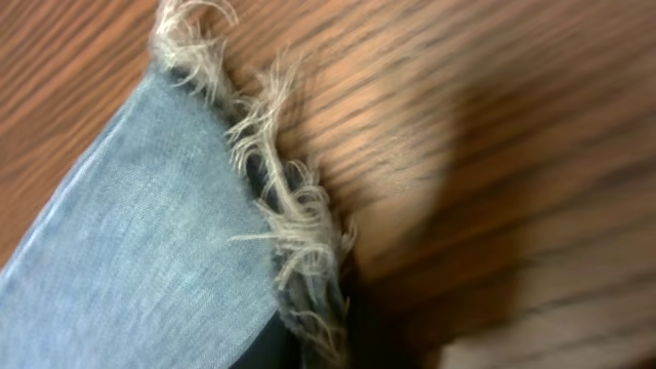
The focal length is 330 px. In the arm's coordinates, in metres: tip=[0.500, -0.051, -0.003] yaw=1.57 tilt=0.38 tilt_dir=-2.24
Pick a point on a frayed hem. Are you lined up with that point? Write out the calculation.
Frayed hem: pixel (292, 221)
Where the gripper would land: (324, 305)
Offset right in the picture ≈ -0.011 m
Offset up in the picture ≈ 0.023 m
Picture right, in the arm's axes = (cos(yaw), sin(yaw)) = (cos(1.57), sin(1.57)) = (0.001, 1.000)
Picture up, in the arm's axes = (-sin(yaw), cos(yaw)) = (-1.000, 0.001)
Move = offset right × picture right + offset up × picture up = -0.011 × (0.001, 1.000) + 0.023 × (-1.000, 0.001) = (-0.023, -0.011) m
Goal = tip + move = (0.500, -0.051) + (-0.023, -0.011) = (0.477, -0.062) m
Length of the move = √((-0.023)² + (-0.011)²) = 0.025 m
Lined up (within 0.02 m)? 0.025 ≥ 0.02, so no
